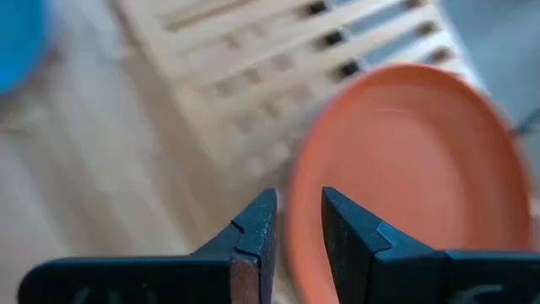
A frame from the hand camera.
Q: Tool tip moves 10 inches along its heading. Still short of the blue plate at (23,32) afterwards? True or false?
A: False.
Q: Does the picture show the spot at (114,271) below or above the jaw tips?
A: Below.
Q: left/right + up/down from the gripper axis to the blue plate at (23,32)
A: 277 millimeters left, then 74 millimeters up.
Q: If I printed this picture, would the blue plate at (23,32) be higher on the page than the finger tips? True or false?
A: True.
